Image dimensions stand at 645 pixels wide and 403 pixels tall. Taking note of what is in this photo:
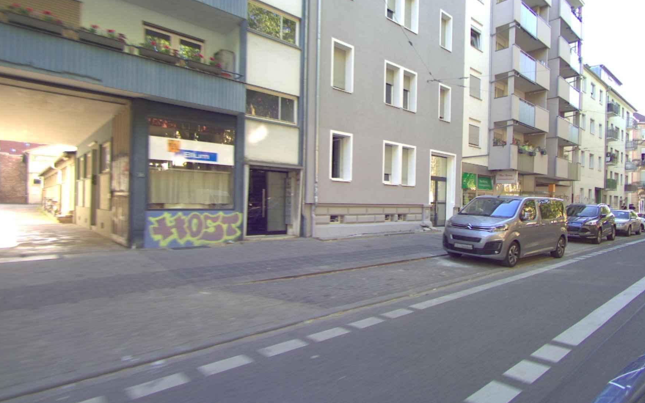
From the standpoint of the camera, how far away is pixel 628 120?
45944 mm

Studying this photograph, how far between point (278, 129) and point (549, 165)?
2063cm

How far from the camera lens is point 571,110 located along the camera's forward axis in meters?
31.8

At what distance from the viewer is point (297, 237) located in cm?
1247

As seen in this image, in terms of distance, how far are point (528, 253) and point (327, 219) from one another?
6647 mm

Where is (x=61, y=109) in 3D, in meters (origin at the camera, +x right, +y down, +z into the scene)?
(-7.70, -2.63, 10.88)

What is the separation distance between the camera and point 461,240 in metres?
9.82

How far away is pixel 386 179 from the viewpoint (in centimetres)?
1619

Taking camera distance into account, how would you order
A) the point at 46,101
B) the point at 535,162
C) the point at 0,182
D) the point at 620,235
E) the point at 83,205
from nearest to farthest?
the point at 46,101 < the point at 83,205 < the point at 620,235 < the point at 535,162 < the point at 0,182

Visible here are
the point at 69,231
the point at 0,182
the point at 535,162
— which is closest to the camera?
the point at 69,231

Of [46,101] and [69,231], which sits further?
[69,231]

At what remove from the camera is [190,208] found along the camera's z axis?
10418 millimetres

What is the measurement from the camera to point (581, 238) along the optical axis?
649 inches

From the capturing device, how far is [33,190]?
148ft

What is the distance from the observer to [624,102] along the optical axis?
44264 mm

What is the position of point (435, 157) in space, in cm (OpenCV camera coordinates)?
(628, -238, 2020)

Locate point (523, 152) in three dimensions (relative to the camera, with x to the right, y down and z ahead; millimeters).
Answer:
(11979, -2788, 21491)

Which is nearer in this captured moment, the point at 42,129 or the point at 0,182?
the point at 42,129

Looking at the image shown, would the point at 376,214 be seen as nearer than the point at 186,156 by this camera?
No

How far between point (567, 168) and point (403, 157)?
1721 cm

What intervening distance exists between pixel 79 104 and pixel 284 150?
19.7ft

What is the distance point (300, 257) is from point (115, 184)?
605 cm

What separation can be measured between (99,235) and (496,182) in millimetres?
21157
